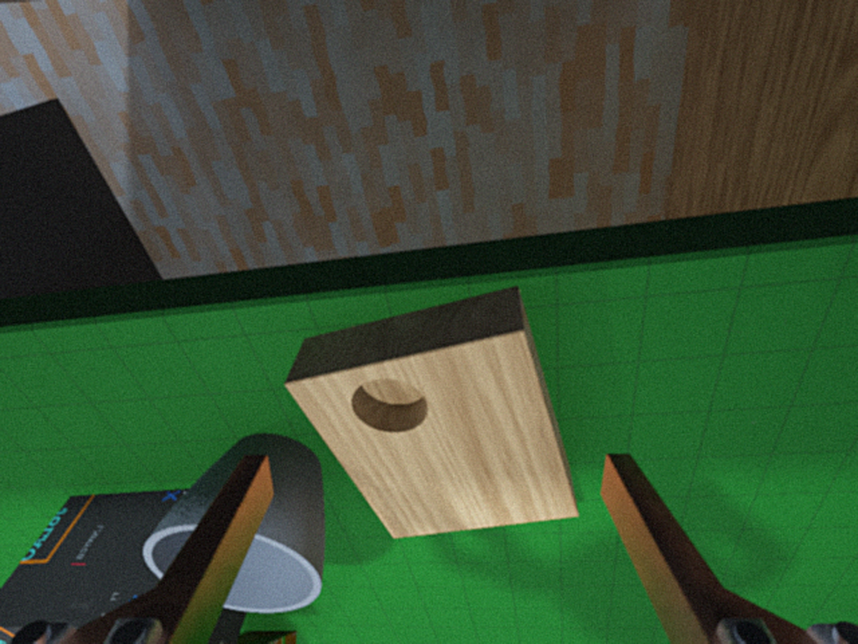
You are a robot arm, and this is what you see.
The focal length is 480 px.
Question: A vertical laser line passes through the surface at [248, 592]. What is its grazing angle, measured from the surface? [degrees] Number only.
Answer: 8

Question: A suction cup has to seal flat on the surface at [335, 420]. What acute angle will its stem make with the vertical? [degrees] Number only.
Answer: 0

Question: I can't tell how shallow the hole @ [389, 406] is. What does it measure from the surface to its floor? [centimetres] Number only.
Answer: 1.5

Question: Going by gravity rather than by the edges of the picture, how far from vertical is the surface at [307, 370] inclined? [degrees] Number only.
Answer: 0

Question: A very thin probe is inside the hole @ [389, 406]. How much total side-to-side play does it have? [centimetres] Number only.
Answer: 2.8

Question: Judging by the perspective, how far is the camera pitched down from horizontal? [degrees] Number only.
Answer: 53

